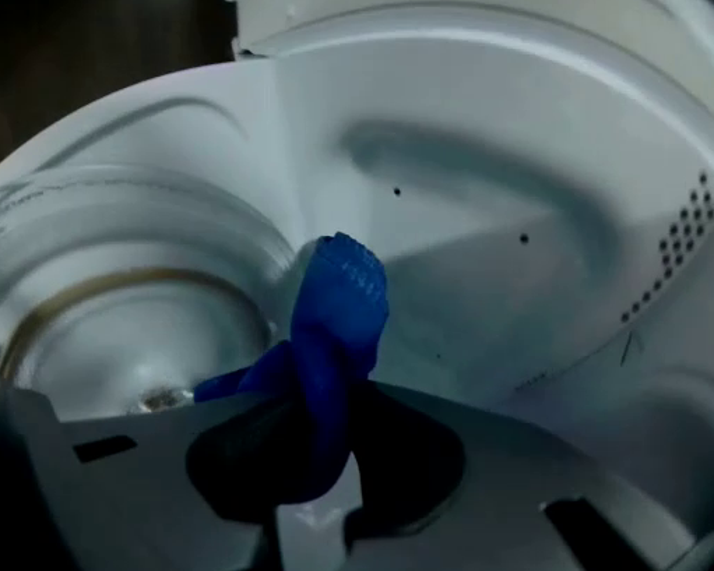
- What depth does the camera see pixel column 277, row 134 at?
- 0.092 m.
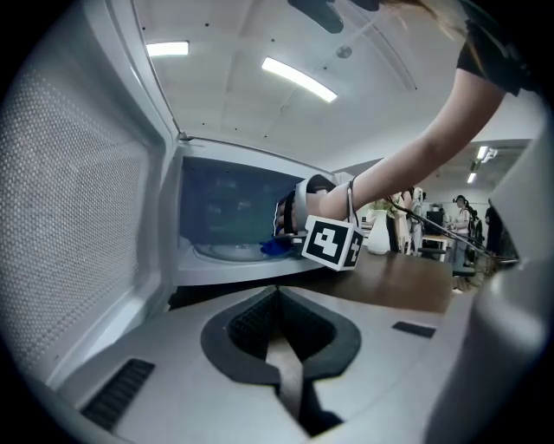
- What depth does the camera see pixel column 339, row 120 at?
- 2.755 m.
